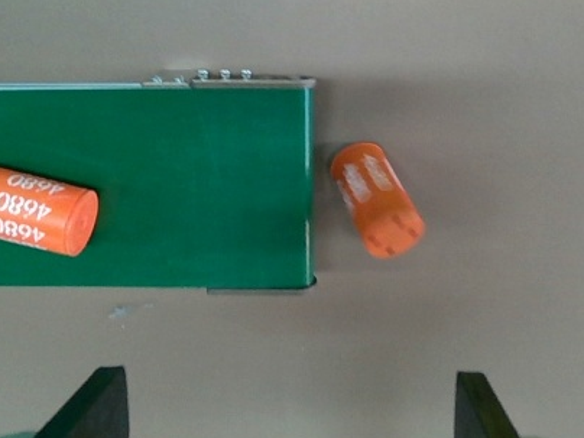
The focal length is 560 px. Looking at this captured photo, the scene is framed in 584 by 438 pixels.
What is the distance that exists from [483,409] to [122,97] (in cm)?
32.1

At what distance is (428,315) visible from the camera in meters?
0.509

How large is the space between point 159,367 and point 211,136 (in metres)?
0.267

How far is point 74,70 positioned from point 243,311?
0.818 feet

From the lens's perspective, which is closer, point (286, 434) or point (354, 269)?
point (354, 269)

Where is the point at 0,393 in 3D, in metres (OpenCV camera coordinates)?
(-0.282, 0.169, 0.574)

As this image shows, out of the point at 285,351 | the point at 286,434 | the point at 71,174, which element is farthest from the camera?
the point at 286,434

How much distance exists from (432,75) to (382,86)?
0.040 m

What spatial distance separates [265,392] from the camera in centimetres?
55.5

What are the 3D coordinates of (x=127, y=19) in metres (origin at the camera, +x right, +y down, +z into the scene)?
(-0.124, -0.152, 0.423)

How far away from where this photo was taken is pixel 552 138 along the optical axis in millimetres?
436

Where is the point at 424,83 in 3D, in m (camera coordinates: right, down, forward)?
(0.104, -0.107, 0.426)

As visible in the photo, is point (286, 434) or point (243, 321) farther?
point (286, 434)

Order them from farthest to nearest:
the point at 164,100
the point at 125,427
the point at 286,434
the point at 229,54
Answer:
the point at 286,434 → the point at 229,54 → the point at 164,100 → the point at 125,427

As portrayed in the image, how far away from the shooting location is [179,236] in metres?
0.415

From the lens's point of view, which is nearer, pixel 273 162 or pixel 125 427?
pixel 125 427

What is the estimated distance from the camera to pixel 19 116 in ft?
1.270

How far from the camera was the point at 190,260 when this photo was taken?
0.422 m

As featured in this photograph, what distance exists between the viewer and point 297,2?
40.9cm

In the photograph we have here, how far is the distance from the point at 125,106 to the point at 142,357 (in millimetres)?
267

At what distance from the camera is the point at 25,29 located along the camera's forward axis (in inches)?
17.02

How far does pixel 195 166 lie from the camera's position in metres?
0.394

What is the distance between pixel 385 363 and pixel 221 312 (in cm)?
16.0
